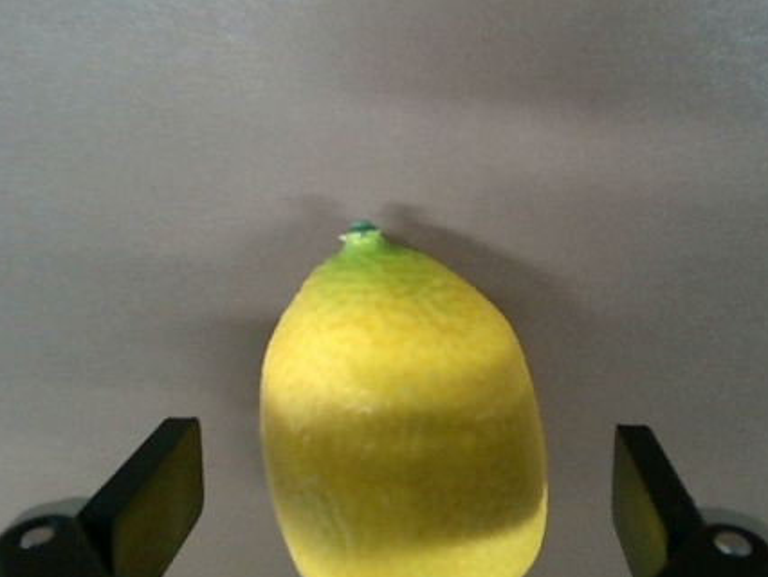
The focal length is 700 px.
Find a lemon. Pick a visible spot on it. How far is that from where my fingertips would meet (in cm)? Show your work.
Where the fingertips would meet: pixel (408, 457), depth ≈ 16.4 cm
Lemon: pixel (397, 393), depth ≈ 13.7 cm
Forward = object depth - fingertip depth = 13.7 - 16.4 = -2.7 cm
Right of the fingertips ≈ -0.1 cm
Down from the fingertips ≈ -2.3 cm
Distance = √(forward² + right² + down²) = √((-2.7)² + (-0.1)² + (-2.3)²) = 3.5 cm
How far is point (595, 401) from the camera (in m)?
0.19
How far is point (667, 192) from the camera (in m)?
0.18
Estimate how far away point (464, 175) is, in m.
0.17
